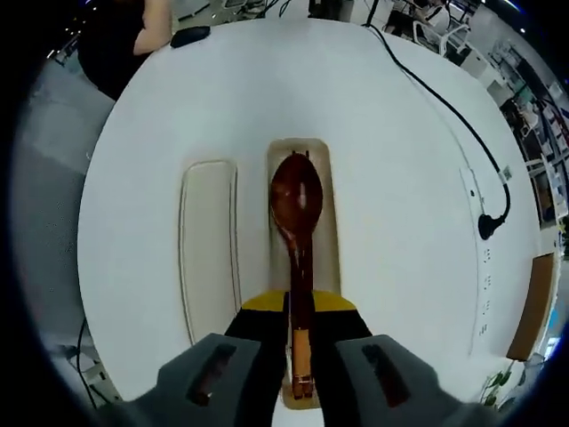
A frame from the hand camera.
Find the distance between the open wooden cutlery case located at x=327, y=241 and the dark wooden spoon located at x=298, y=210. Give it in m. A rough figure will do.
0.04 metres.
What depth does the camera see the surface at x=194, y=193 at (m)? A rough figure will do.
0.16 metres.
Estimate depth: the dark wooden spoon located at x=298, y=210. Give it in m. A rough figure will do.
0.13 metres.
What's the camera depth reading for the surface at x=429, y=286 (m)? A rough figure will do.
0.14 metres.
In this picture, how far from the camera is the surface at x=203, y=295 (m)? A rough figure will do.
0.13 metres.
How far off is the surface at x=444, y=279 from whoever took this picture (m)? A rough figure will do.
0.15 metres.
